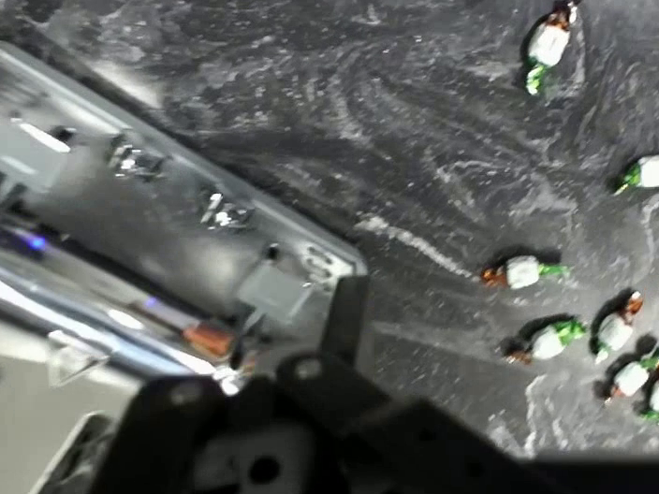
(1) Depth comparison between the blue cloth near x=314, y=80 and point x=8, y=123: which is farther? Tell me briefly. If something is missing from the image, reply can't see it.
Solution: can't see it
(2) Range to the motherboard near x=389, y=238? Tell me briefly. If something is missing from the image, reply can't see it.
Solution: can't see it
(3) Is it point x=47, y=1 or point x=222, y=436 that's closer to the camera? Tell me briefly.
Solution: Closer: point x=222, y=436
